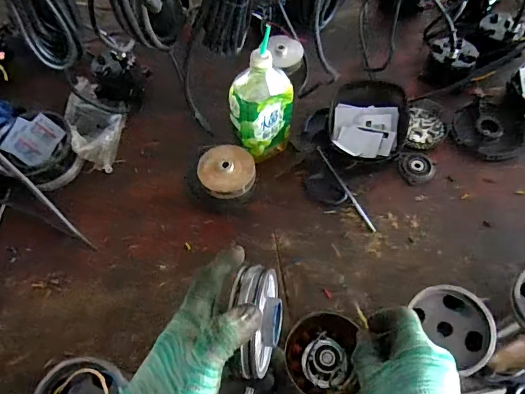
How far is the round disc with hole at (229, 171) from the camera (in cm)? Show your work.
Endpoints: (196, 171), (256, 171)
Actual span ≈ 9.6 cm
Span in pixels = 256 - 196 = 60 px
Focal length ≈ 420 px
Depth = focal length × actual span / span in pixels = 420 × 9.6 / 60 = 67.2 cm
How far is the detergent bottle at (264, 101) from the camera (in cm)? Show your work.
Endpoints: (269, 24), (256, 161)
Actual span ≈ 22.3 cm
Span in pixels = √((269 - 256)² + (161 - 24)²) = 138 px
Depth = focal length × actual span / span in pixels = 420 × 22.3 / 138 = 67.9 cm
